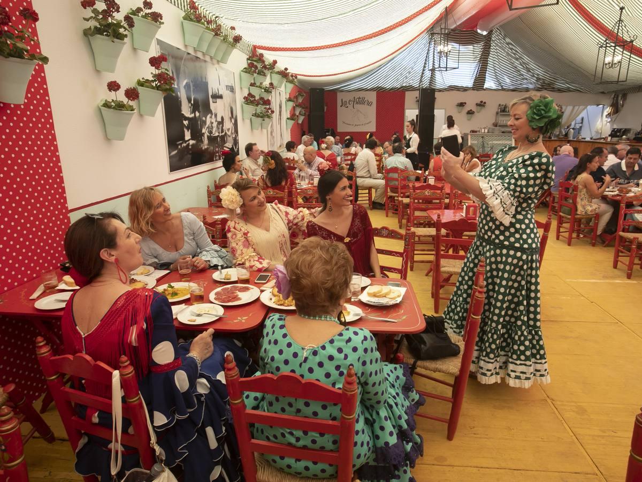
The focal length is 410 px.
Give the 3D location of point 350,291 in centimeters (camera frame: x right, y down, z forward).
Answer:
(17, 28, 225)

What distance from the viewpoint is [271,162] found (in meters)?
4.87

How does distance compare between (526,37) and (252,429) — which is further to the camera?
(526,37)

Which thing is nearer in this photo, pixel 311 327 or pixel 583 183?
pixel 311 327

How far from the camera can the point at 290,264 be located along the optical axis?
1508 mm

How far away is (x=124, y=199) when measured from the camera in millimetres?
3897

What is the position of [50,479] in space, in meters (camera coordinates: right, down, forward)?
(-1.43, 1.26, 2.17)

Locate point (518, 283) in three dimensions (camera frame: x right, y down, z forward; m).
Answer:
(1.24, 0.26, 2.53)

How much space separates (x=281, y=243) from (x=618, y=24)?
8384mm

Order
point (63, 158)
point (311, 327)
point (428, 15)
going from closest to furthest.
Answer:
point (311, 327)
point (63, 158)
point (428, 15)

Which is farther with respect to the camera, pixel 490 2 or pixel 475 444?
pixel 490 2

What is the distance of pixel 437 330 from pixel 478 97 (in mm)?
15886

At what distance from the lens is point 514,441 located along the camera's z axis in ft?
7.81

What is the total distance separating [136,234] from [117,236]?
0.14m

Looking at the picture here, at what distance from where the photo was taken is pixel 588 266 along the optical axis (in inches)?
209

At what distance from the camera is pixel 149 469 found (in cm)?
153

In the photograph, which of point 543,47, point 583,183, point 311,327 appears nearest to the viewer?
point 311,327

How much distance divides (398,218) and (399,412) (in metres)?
5.76

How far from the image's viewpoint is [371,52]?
10.0 metres

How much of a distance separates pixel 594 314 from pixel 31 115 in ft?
16.4

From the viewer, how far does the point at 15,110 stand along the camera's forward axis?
2.54 metres

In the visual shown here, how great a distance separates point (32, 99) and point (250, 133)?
5.54 metres

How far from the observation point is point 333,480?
1477mm
